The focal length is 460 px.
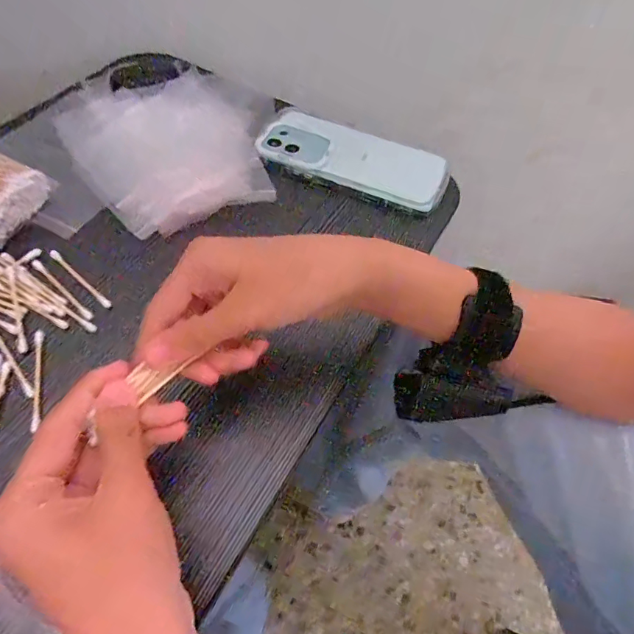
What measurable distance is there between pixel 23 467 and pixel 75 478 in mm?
19

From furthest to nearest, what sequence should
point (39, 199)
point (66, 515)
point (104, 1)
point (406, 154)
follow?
point (104, 1) → point (406, 154) → point (39, 199) → point (66, 515)

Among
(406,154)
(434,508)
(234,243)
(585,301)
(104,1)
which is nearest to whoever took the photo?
(234,243)

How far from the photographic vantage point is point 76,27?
1.687 feet

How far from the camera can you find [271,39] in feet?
1.472

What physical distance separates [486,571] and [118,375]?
26.20 inches

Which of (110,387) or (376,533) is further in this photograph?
(376,533)

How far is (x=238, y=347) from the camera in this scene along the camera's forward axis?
248mm

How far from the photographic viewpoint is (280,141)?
0.409 m

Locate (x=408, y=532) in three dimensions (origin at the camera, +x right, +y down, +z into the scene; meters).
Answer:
(0.141, 0.332, 0.702)

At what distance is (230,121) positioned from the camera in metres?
0.413

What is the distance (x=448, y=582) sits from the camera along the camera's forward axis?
66.4cm

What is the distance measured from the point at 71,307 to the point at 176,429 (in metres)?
0.144

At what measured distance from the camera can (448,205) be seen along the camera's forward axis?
38.4cm

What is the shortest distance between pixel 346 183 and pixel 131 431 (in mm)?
269

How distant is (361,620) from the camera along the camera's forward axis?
25.04 inches

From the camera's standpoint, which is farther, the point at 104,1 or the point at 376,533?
the point at 376,533

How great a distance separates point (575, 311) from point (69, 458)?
0.294 metres

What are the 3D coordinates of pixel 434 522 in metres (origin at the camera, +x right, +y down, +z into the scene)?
(0.184, 0.321, 0.711)

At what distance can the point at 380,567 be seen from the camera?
67.3cm

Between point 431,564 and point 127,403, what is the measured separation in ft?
2.033

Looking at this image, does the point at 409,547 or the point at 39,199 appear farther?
the point at 409,547

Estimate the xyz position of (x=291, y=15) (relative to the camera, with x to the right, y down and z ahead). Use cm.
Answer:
(-2.2, -26.6, 40.8)
